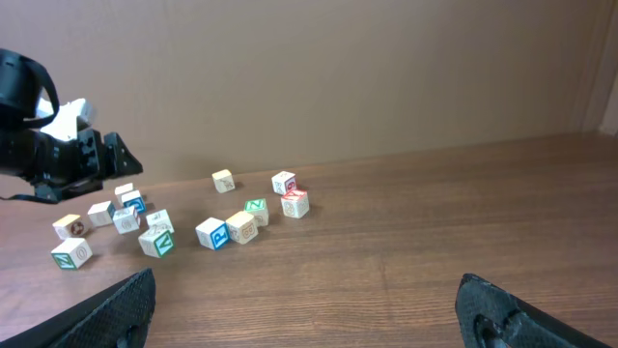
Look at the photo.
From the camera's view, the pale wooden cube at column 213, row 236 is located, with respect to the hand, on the left.
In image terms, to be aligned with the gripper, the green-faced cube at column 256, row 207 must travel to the right.
